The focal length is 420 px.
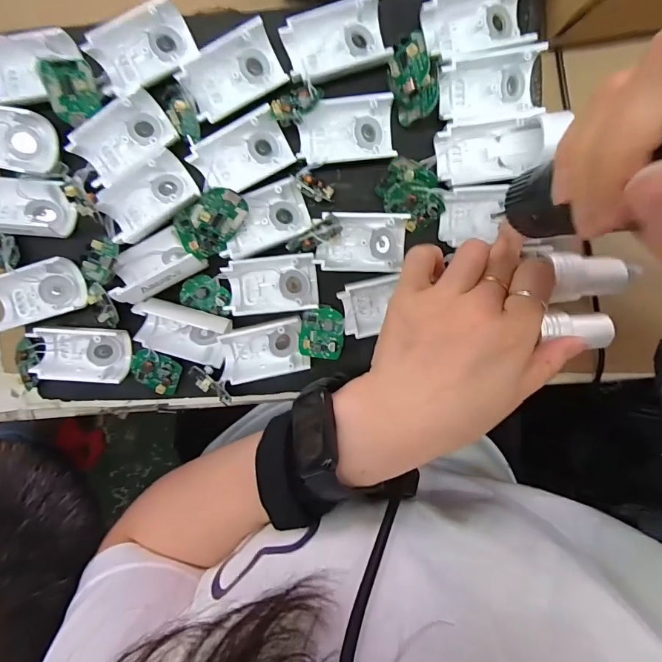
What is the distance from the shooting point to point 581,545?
0.853 feet

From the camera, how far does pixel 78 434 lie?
2.933ft

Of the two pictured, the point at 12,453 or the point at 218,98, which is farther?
the point at 12,453

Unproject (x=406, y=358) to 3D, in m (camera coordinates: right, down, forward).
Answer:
(0.037, 0.013, 0.209)

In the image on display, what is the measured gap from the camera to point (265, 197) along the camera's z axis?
0.854 feet

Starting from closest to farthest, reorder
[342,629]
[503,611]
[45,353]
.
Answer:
[342,629] → [503,611] → [45,353]

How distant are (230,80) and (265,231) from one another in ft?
0.31

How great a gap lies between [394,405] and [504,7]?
0.24 m

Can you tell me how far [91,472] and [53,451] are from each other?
0.87 meters

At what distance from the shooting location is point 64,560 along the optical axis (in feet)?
0.87

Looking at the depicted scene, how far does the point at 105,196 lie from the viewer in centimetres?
25.0

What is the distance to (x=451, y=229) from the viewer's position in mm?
268

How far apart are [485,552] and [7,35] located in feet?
1.27

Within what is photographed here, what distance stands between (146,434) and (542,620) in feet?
3.48

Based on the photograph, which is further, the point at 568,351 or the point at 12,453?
the point at 12,453

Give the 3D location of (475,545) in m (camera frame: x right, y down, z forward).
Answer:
(0.077, 0.114, 0.233)

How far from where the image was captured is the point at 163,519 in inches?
11.08

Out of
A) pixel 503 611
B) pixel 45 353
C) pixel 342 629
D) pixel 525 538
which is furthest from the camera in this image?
pixel 45 353

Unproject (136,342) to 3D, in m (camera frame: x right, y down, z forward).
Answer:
(-0.130, 0.008, 0.276)

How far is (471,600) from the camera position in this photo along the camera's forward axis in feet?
0.71

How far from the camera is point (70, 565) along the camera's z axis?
0.874ft

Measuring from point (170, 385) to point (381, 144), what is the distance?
210 millimetres

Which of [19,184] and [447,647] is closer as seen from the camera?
[447,647]
